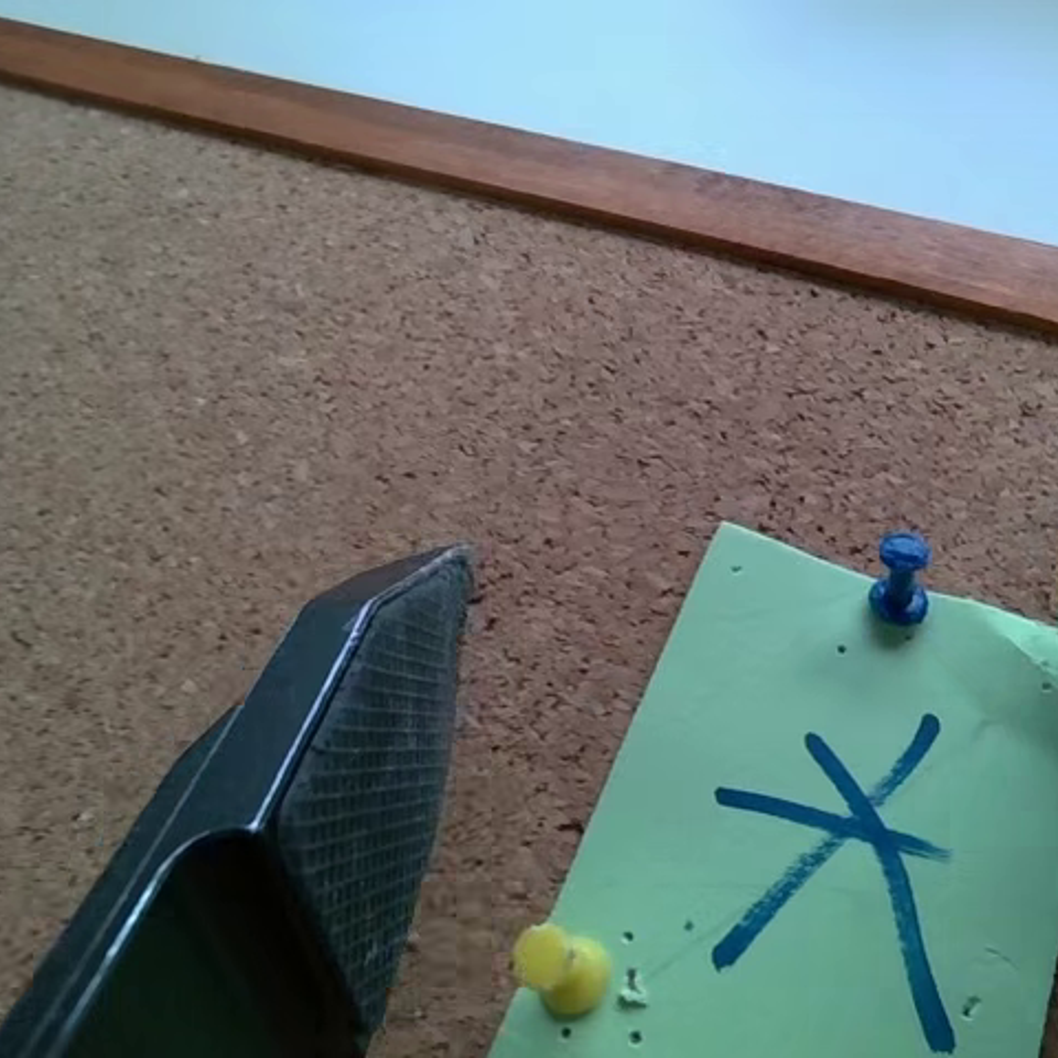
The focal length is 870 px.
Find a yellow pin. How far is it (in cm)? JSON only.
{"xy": [556, 968], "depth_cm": 8.3}
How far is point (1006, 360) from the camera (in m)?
0.14
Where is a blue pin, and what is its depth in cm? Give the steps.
Position in the image: (904, 580)
Opposite edges: (897, 624), (901, 532)
Apparent size = √((901 − 897)² + (624 − 532)²) = 92 px
Physical size ≈ 1.2 cm
Distance = focal length × physical size / apparent size = 870 × 1.2 / 92 = 11.3 cm
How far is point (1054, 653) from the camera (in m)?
0.11
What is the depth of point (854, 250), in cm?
14.9
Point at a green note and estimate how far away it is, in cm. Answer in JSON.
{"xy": [843, 847], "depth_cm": 9.9}
